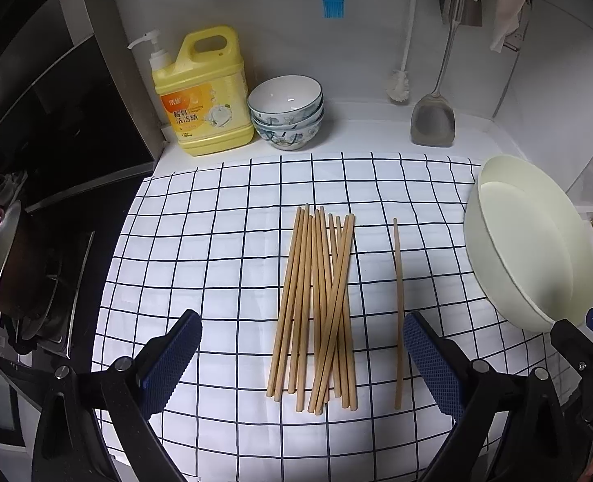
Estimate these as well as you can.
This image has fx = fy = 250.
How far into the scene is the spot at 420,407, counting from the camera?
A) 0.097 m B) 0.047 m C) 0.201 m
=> C
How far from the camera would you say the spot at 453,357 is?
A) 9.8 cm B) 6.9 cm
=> B
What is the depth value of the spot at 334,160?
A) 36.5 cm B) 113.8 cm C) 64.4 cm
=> A
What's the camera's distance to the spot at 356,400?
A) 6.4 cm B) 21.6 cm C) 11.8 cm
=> B
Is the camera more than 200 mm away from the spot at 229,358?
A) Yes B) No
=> A
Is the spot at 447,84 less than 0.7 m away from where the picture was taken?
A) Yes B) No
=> A
